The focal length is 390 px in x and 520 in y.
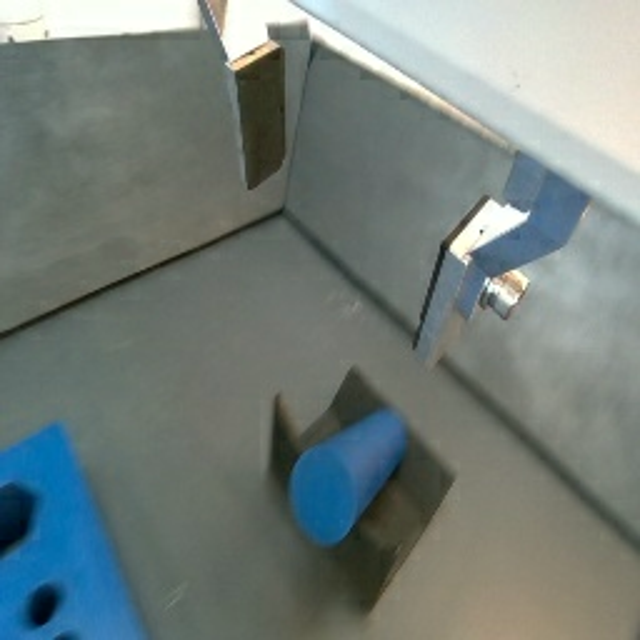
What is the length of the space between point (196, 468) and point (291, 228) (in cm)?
32.0

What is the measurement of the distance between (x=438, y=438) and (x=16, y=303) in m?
0.439

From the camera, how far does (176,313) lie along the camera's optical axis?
1.456 feet

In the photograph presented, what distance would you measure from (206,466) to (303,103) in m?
0.451

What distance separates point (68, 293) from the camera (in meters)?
0.420

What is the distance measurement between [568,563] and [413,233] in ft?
0.996

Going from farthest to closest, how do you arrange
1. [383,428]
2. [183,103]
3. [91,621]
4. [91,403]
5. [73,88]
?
[183,103], [73,88], [91,403], [383,428], [91,621]

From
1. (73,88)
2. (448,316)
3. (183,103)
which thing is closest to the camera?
(448,316)

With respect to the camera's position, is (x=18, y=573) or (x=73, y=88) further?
(x=73, y=88)

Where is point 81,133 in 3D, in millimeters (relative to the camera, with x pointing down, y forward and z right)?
(-158, 432, -257)

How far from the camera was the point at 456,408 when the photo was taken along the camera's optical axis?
421 millimetres

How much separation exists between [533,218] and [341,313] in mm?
396

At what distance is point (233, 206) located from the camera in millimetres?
542

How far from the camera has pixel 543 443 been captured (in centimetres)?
39.6

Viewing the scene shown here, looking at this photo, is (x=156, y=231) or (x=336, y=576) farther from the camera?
(x=156, y=231)

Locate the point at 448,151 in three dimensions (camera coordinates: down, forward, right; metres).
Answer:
(-0.164, 0.495, 0.173)

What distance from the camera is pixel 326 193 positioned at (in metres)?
0.564

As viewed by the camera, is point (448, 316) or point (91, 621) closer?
point (448, 316)

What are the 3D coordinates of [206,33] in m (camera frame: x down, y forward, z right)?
(-0.293, 0.525, -0.144)

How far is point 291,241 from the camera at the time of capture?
561 millimetres

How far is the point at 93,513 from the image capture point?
255 millimetres

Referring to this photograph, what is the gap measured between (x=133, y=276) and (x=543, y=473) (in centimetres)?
47.9

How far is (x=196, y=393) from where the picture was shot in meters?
0.384
